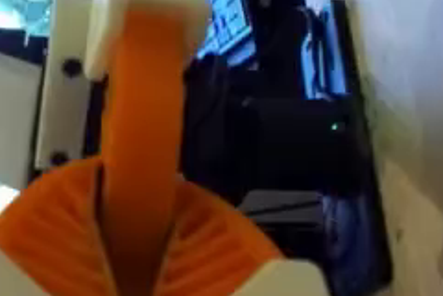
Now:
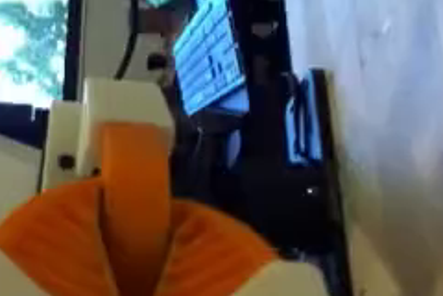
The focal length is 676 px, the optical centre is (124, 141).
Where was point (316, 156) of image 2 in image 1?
[339, 90]
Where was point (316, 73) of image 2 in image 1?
[335, 3]
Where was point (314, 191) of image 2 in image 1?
[339, 127]
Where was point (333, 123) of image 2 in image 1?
[357, 53]
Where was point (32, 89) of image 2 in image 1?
hidden
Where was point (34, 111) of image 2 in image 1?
[27, 38]
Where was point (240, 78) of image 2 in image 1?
[247, 29]
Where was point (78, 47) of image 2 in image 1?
hidden
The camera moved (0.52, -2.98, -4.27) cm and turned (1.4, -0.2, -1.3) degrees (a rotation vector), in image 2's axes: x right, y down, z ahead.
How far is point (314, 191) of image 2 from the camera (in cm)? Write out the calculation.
In image 1: (339, 127)
Lens distortion: small
Corrected for the turn = (339, 127) rotated by (-1.4, 0.2, 1.3) degrees = (342, 148)
Disparity in y = 148 - 191 = -43 px
Pixels from centre = 148 - 141 = 7 px
Depth = (focal length * move down - pixels from centre * move ahead) / disparity = (676 * (-2.98) - 7 * (-4.27)) / (-43) = (-2014.48 - (-29.89)) / (-43) = -1984.59 / (-43) = 46.2 cm
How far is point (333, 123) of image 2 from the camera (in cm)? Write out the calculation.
In image 1: (357, 53)
Lens distortion: small
Corrected for the turn = (357, 53) rotated by (-1.4, 0.2, 1.3) degrees = (361, 75)
Disparity in y = 75 - 123 = -48 px
Pixels from centre = 75 - 141 = -66 px
Depth = (focal length * move down - pixels from centre * move ahead) / disparity = (676 * (-2.98) - (-66) * (-4.27)) / (-48) = (-2014.48 - 281.82) / (-48) = -2296.3 / (-48) = 47.8 cm
